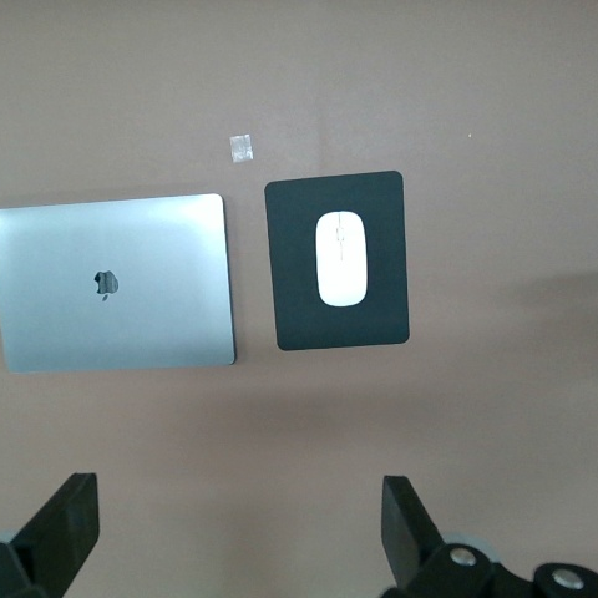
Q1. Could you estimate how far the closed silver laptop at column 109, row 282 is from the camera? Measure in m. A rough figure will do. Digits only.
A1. 0.60

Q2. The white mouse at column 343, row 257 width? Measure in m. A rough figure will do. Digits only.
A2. 0.06

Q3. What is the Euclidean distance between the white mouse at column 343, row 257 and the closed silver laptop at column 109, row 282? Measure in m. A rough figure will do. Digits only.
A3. 0.29

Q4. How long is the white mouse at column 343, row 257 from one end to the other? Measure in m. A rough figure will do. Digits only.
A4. 0.11

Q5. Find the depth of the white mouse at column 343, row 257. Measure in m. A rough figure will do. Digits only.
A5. 0.58

